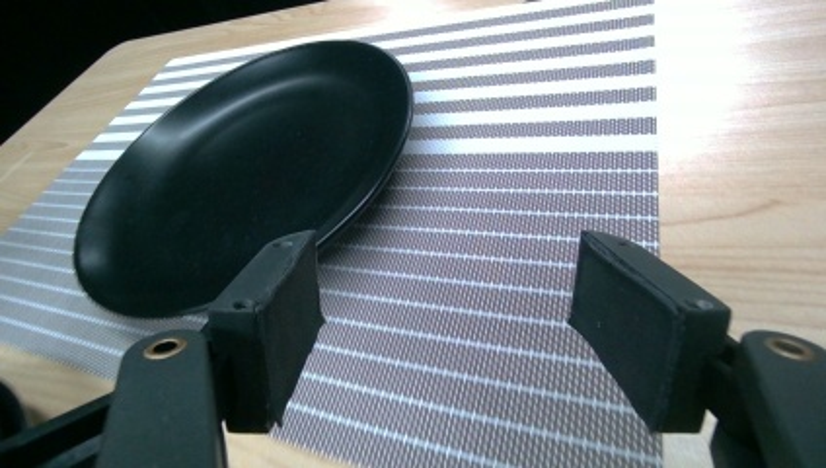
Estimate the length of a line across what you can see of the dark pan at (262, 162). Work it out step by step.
Physical span ≈ 20.3 cm
Edges: (74, 261), (409, 93)
Span in the image = √((409 - 74)² + (261 - 93)²) = 375 px
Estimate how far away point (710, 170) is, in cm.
17.4
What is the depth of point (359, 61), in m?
0.268
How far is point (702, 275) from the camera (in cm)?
15.0
